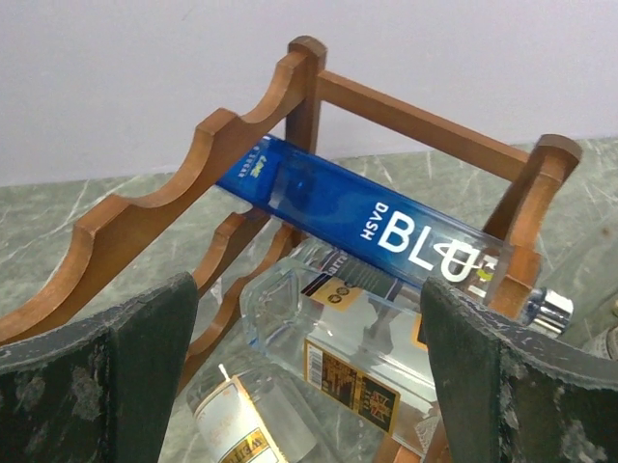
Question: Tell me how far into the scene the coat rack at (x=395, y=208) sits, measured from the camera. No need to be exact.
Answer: No coat rack visible

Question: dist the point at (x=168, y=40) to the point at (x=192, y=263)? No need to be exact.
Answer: 26 centimetres

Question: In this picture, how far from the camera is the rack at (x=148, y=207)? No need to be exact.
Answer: 24 centimetres

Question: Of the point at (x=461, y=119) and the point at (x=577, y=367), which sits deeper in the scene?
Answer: The point at (x=461, y=119)

